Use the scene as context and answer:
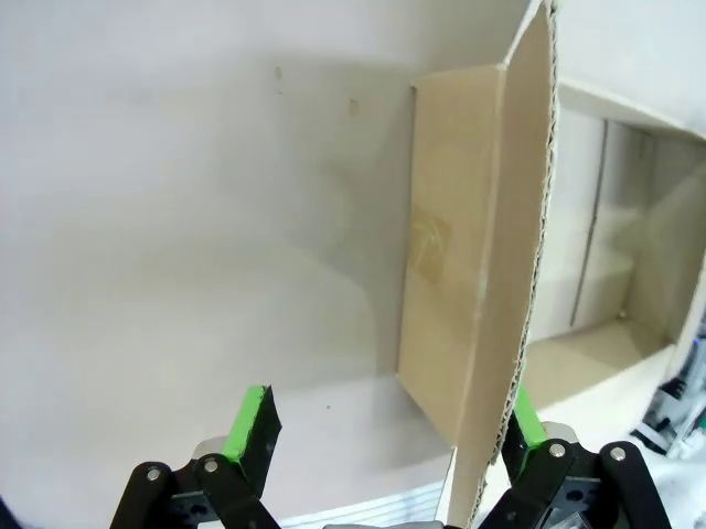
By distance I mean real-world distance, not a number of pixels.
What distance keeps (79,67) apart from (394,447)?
43.0cm

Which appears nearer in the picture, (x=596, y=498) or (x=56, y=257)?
(x=596, y=498)

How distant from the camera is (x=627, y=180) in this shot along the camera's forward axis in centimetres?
37.7

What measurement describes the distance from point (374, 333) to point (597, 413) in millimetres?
250

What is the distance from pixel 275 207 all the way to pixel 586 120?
12.13 inches

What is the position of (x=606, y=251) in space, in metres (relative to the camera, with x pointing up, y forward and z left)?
(0.021, 0.398, -0.291)

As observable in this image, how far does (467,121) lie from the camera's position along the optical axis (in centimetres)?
21.3

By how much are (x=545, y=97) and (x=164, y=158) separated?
0.732 feet

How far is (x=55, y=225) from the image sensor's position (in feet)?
0.710

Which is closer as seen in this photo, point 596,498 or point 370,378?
point 596,498

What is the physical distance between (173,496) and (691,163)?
535mm

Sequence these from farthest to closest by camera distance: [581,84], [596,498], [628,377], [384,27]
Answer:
[628,377]
[384,27]
[581,84]
[596,498]

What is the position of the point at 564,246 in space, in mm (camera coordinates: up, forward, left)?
(25, 372, -216)

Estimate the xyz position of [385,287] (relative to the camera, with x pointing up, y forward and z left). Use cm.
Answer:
(-1.3, 31.7, -2.6)

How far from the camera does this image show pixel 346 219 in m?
0.288

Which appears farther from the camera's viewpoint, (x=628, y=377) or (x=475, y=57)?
(x=628, y=377)

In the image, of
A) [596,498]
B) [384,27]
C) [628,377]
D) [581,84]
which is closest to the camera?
[596,498]

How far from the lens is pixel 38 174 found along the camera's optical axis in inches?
7.93

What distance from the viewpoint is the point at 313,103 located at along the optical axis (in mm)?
252

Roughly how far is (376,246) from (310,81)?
130 mm

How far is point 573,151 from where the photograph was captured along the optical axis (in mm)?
337

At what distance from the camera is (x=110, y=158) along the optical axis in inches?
8.59

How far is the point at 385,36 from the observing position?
0.823 feet
